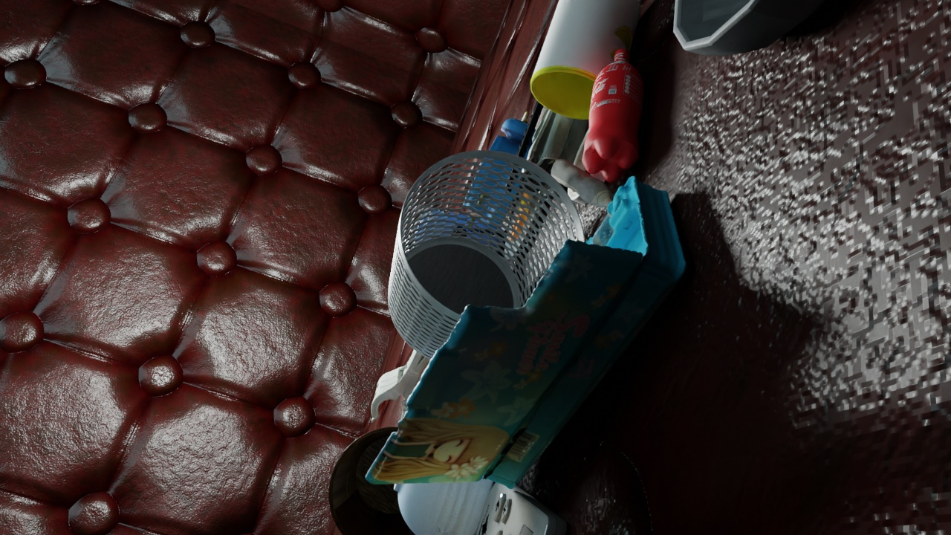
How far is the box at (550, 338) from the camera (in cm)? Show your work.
Opposite edges: (633, 177), (390, 484)
Real size ≈ 25.1 cm
Apparent size = sqrt((633 - 390)^2 + (484 - 177)^2) = 392 px
Focal length ≈ 680 px
Depth = focal length * real size / apparent size = 680 * 25.1 / 392 = 43.5 cm
